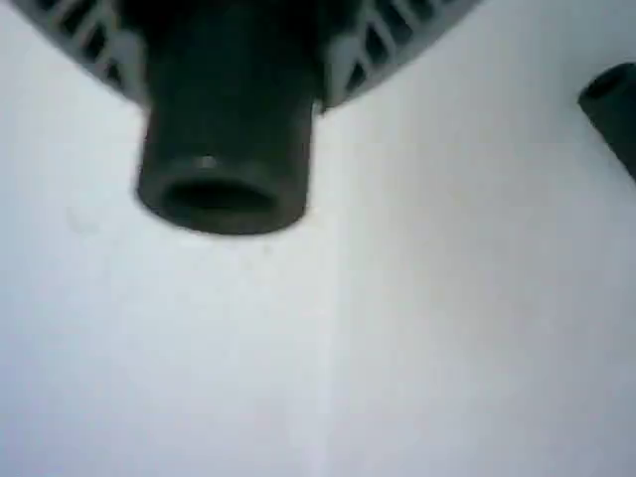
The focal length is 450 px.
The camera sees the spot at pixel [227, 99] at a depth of 0.066 m.
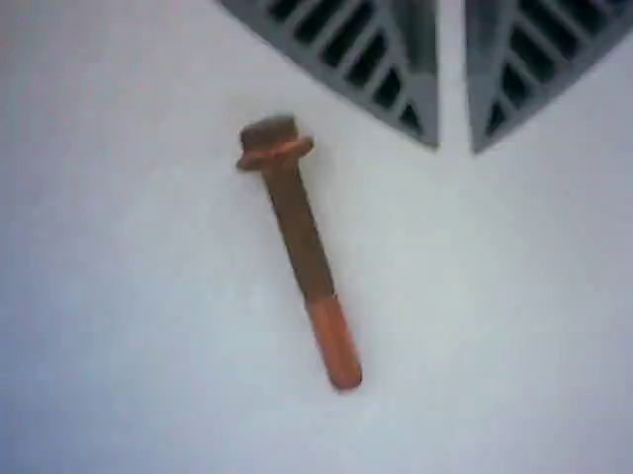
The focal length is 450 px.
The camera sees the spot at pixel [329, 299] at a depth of 0.220 m.
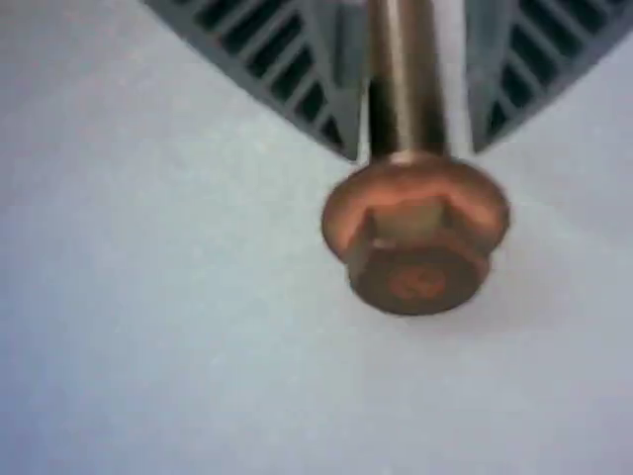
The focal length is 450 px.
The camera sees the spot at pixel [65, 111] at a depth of 0.115 m.
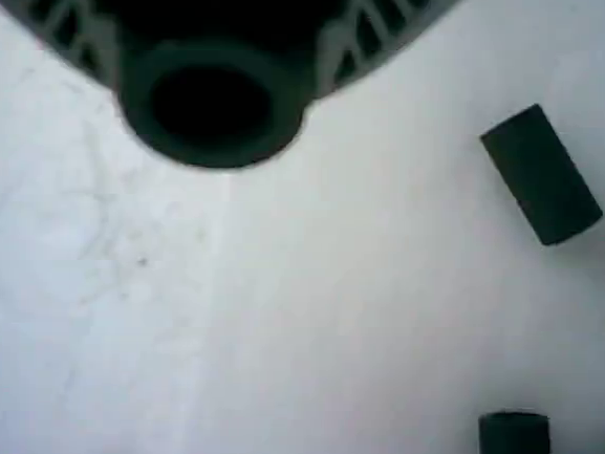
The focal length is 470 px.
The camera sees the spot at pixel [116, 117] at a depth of 0.303 m.
